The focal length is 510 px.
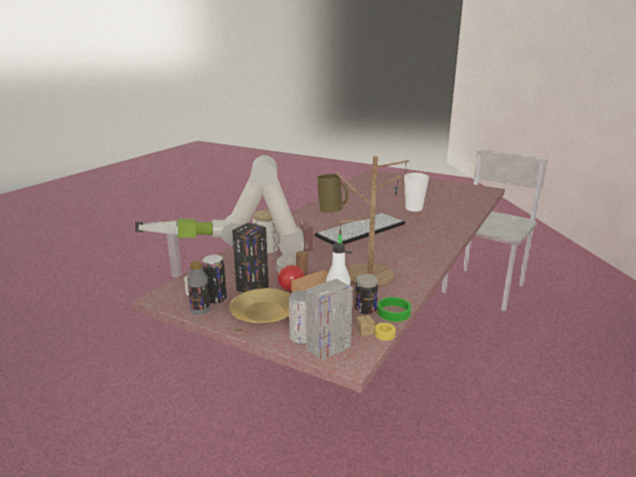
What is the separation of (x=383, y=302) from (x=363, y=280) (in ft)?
0.340

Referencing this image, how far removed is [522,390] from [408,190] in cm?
150.8

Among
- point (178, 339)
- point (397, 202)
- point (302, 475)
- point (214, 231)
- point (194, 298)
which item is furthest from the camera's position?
point (178, 339)

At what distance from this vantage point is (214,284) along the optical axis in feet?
4.660

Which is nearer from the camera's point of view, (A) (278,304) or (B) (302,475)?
(A) (278,304)

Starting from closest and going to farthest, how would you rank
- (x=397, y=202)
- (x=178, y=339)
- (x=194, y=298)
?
(x=194, y=298)
(x=397, y=202)
(x=178, y=339)

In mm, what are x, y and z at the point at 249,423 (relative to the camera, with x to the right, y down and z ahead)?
(-294, 800, 2189)

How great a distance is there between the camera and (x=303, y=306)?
1221 mm

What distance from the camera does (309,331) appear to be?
1.217m

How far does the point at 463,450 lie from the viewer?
2.052 metres

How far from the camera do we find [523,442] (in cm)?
209.1

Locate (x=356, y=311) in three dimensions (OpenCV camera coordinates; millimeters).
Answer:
(107, 203, 1412)

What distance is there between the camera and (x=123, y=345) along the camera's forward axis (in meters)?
2.722

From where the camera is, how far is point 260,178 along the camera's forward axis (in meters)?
1.482

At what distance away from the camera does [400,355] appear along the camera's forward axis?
264.1cm

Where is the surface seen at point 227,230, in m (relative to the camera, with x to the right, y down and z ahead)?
(-0.286, -0.027, 1.595)

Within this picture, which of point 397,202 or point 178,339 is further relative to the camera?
point 178,339

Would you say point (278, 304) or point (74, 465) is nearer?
point (278, 304)

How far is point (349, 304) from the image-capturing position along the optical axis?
120.3 cm

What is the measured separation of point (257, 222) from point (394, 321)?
0.610 m

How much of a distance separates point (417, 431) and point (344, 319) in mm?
1183

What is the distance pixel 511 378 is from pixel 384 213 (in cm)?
108.0

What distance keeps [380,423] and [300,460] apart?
0.392 metres
